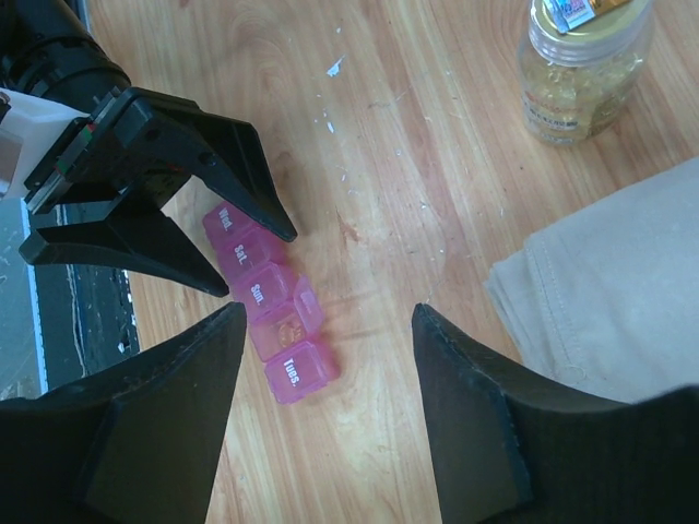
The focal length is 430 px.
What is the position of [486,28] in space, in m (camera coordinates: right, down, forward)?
(0.085, -0.139, 0.254)

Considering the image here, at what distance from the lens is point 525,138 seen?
0.240m

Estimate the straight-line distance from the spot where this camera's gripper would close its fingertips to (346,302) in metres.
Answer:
0.127

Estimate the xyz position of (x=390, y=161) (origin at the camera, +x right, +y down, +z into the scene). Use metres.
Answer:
(0.028, -0.063, 0.272)

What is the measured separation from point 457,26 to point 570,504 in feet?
0.904

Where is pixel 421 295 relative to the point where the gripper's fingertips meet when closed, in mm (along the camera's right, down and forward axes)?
(52, 2, 108)

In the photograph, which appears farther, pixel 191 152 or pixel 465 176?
pixel 465 176

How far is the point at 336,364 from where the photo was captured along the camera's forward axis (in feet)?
0.900

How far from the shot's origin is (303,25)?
1.015ft

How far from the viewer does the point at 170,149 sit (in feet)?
0.671

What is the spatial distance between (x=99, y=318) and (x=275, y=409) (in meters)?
0.191

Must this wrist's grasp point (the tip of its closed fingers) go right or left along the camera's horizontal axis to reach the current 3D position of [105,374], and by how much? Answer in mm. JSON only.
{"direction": "left", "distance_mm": 43}

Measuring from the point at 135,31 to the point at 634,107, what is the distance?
1.315ft

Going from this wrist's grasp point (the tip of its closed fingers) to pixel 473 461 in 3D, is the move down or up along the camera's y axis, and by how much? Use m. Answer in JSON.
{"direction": "down", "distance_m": 0.021}

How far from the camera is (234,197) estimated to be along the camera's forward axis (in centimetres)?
24.3

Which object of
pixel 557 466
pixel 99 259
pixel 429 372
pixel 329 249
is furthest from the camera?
pixel 329 249

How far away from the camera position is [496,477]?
0.071 metres

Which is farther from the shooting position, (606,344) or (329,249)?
(329,249)

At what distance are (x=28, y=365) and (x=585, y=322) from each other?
0.463 meters

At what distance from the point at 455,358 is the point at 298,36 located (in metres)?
0.290

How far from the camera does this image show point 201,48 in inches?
13.71

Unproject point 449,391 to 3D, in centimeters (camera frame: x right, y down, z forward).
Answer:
(2.5, 3.2, 10.2)

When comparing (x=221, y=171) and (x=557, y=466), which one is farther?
(x=221, y=171)

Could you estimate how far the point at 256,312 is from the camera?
10.88 inches

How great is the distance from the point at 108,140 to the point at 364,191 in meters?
0.147

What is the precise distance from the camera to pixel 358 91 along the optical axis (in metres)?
0.286

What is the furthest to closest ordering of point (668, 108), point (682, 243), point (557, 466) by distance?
point (668, 108) > point (682, 243) > point (557, 466)
